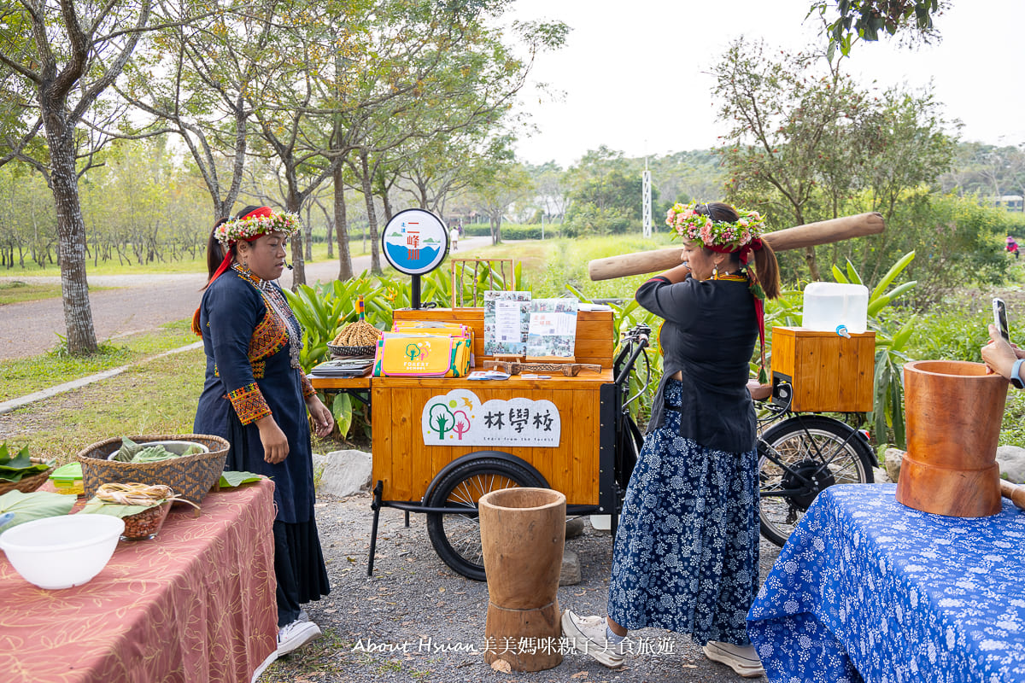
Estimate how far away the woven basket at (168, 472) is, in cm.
186.4
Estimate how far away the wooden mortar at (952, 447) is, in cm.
169.8
